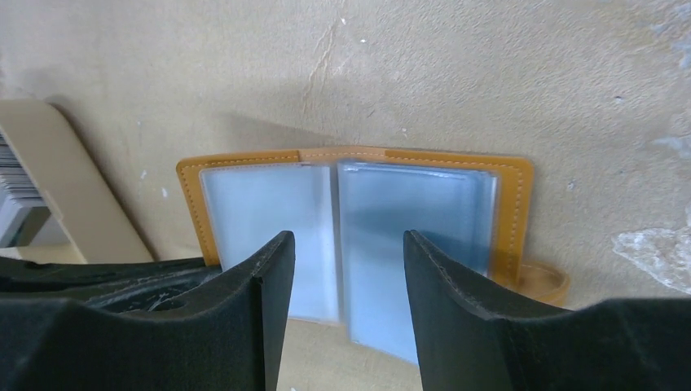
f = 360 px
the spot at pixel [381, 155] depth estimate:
0.155 m
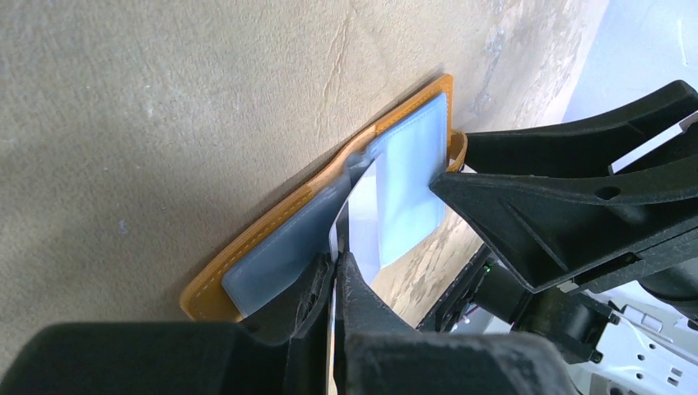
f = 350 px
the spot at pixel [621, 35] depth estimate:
0.468 m
